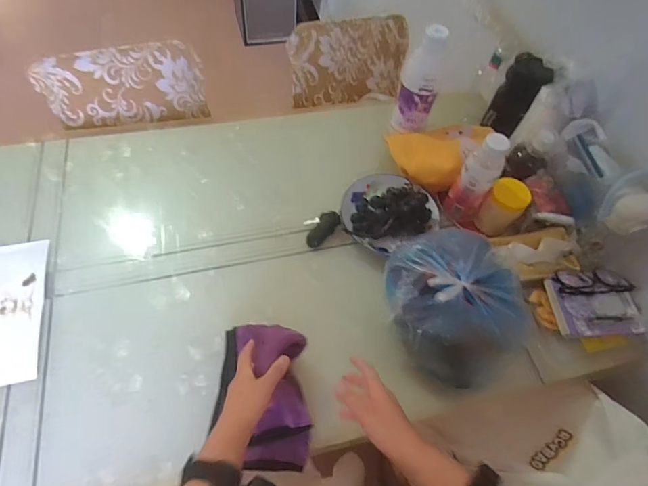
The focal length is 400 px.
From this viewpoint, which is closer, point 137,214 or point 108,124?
point 137,214

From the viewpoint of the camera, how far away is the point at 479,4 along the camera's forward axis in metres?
0.985

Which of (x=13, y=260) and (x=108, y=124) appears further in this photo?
(x=108, y=124)

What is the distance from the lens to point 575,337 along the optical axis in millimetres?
687

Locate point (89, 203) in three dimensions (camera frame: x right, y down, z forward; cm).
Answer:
(-46.6, -7.9, 79.1)

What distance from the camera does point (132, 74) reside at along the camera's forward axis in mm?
931

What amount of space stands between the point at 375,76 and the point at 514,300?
786mm

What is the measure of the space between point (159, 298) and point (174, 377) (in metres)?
0.137

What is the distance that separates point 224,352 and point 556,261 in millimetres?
605

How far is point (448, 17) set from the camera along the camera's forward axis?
1066mm

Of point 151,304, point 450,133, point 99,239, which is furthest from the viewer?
point 450,133

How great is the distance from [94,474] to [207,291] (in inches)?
11.85

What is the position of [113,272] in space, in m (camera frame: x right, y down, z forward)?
(-0.375, 0.052, 0.709)

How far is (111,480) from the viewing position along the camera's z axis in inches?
21.41

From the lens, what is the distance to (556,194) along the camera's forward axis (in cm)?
75.5

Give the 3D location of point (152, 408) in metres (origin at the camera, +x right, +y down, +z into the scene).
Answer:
(-0.258, 0.249, 0.599)

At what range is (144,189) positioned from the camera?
811 millimetres

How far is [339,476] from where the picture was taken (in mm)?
768

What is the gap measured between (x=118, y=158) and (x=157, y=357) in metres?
0.449

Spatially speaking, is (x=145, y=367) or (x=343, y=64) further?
(x=343, y=64)

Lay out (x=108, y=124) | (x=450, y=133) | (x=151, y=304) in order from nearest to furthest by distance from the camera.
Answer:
(x=151, y=304)
(x=450, y=133)
(x=108, y=124)

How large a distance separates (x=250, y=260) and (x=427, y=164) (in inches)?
15.70

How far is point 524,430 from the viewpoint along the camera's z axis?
752mm
